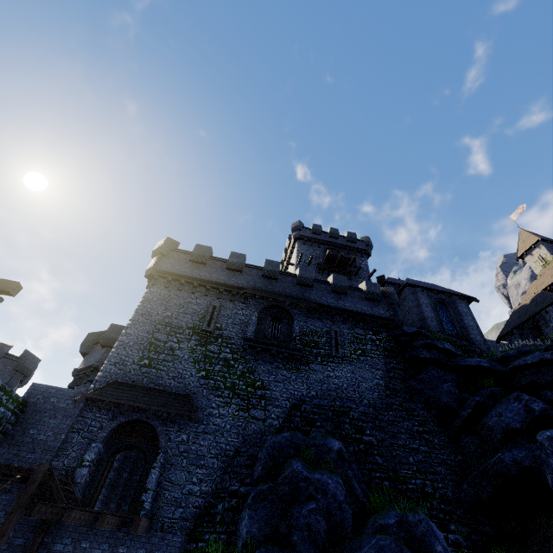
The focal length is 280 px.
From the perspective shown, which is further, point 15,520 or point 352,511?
point 352,511

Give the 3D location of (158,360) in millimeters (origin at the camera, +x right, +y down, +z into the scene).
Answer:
(-7278, 5199, 17062)

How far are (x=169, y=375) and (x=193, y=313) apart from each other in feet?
15.3

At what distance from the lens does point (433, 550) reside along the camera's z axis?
33.6 ft

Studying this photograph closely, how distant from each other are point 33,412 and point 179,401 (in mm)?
7018

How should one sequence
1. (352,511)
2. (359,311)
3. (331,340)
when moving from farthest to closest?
(359,311), (331,340), (352,511)

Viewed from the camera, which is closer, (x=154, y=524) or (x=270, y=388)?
(x=154, y=524)

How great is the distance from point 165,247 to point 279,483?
18.2 meters

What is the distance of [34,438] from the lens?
1328 centimetres

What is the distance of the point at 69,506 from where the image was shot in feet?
32.4

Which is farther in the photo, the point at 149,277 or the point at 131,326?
the point at 149,277

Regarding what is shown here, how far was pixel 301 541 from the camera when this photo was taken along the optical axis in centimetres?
972

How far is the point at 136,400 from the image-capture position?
581 inches

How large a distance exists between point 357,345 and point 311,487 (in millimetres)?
11302

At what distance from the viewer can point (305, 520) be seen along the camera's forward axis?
10.0 meters

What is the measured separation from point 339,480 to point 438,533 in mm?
4101

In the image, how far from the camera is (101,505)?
16109 millimetres

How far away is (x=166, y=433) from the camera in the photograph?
574 inches

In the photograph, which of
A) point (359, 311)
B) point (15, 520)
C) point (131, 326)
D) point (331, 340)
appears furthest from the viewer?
point (359, 311)

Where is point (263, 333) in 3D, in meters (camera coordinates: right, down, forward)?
(-0.98, 4.15, 20.30)

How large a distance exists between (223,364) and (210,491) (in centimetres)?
646

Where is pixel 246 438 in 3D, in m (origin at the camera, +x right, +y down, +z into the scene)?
(-1.63, 8.87, 15.13)

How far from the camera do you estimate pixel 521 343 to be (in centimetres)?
2162
